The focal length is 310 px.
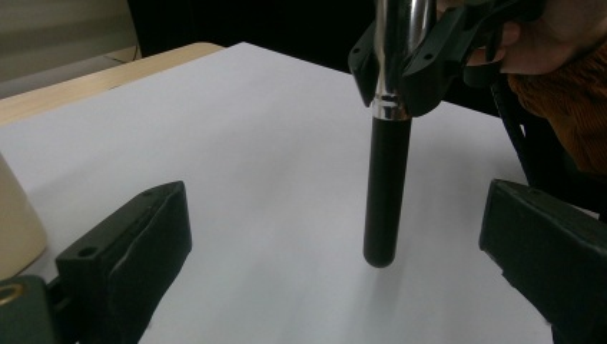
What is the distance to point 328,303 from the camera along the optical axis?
0.205 m

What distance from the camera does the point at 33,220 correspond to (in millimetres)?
189

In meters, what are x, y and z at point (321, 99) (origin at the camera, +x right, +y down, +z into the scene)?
(0.024, -0.102, 0.440)

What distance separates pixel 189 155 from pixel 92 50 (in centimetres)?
152.9

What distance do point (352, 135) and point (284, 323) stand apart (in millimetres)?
241

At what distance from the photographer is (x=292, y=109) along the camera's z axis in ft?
1.337

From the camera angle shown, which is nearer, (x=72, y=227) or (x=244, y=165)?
(x=72, y=227)

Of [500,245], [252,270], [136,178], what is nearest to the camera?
[500,245]

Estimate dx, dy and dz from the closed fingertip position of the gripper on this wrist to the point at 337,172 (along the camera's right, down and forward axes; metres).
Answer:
(0.024, -0.007, 0.202)

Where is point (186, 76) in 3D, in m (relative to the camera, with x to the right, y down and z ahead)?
(-0.168, -0.136, 0.442)

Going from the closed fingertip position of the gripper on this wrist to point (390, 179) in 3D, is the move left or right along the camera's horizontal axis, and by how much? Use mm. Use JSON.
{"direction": "right", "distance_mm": 27}

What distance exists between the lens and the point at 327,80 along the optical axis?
0.494m

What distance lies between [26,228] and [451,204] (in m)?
0.329

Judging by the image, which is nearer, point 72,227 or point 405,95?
point 405,95

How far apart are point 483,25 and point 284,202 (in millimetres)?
193

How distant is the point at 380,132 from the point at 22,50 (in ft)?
5.274

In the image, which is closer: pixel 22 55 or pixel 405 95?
pixel 405 95

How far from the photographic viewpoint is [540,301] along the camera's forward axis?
0.227 feet

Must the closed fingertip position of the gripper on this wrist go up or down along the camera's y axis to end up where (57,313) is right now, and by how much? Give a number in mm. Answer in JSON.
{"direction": "down", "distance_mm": 18}

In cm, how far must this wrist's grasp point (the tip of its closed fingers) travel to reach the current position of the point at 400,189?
4.0

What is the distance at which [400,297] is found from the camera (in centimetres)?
21.5

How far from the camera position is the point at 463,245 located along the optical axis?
25.9 centimetres

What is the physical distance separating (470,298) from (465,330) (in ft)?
0.085

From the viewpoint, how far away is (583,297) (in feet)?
0.198

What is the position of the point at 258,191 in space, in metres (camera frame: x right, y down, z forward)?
(-0.041, 0.017, 0.280)

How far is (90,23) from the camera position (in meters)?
1.381

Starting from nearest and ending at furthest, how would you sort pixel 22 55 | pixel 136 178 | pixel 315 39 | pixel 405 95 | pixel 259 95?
pixel 405 95 → pixel 136 178 → pixel 259 95 → pixel 315 39 → pixel 22 55
